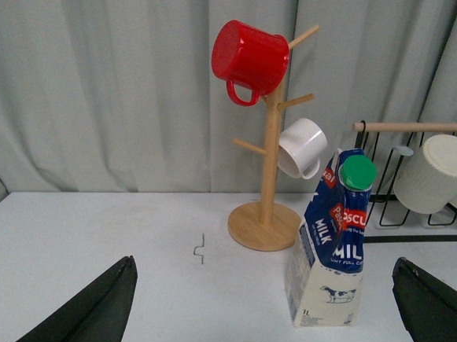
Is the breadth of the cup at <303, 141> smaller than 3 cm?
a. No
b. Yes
a
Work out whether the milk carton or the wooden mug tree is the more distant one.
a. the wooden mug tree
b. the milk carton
a
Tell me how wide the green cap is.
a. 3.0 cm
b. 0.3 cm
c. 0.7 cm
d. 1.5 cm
a
